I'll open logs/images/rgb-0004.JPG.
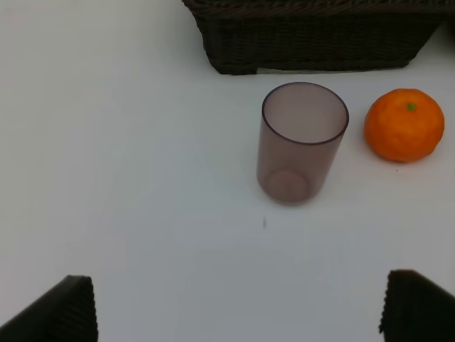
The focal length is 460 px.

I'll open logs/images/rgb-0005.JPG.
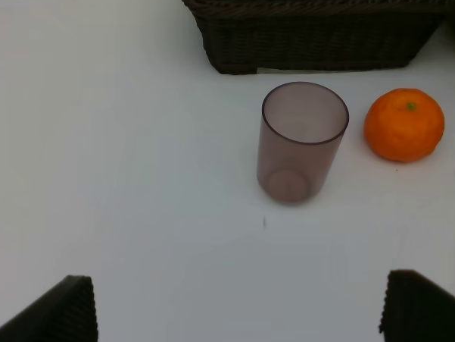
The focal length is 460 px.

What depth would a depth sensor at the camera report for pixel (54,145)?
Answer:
18.5 in
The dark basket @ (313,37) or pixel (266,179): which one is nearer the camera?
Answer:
pixel (266,179)
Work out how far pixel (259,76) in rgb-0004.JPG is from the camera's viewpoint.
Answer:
20.8 in
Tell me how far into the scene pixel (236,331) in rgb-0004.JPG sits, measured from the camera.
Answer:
14.4 in
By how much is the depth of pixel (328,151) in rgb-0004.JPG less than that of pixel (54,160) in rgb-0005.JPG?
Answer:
3.6 in
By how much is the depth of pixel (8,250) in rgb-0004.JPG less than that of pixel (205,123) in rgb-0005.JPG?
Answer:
3.3 in
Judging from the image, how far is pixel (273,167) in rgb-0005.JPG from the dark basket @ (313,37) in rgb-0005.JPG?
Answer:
6.7 in
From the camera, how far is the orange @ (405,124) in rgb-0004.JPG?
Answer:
17.1 in
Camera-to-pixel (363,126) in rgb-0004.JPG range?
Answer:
19.2 in
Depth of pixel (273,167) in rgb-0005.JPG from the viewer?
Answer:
15.5 in
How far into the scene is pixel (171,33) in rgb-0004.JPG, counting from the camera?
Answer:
22.4 in
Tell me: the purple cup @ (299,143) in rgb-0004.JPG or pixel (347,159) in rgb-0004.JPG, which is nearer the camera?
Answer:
the purple cup @ (299,143) in rgb-0004.JPG
